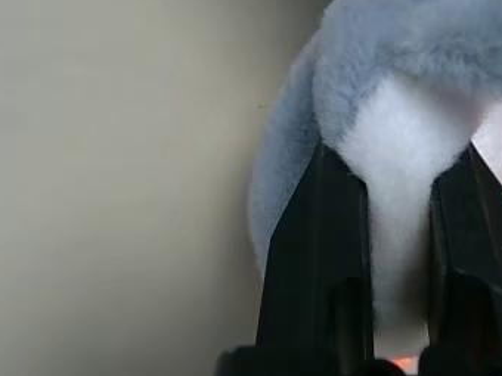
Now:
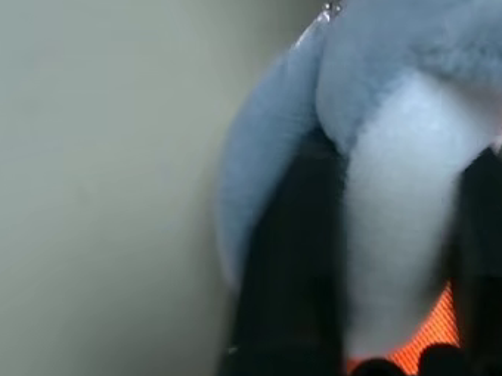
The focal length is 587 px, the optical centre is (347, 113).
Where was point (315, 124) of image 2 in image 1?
moved
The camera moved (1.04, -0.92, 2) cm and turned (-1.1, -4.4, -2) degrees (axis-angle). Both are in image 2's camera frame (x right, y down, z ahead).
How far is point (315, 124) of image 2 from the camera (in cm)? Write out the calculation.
Match in image 1: it moved, so can't triangulate
Depth: about 11.1 cm
